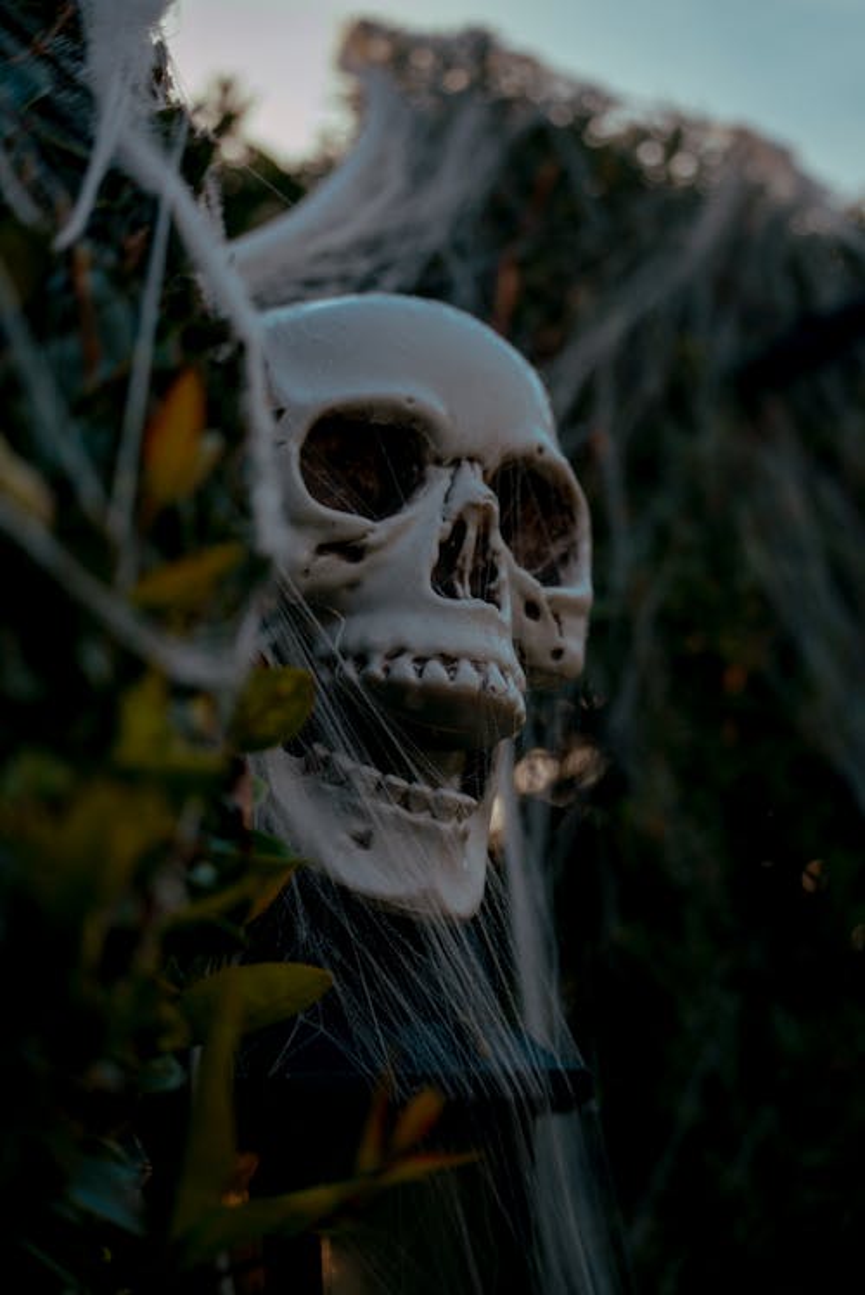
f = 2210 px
the eye socket located at 362,464 → the jawbone located at 383,830 length:
12.9 centimetres.
the eye socket located at 362,464 width across:
4.2 centimetres.
viewer distance to the jawbone:
70.0 centimetres.
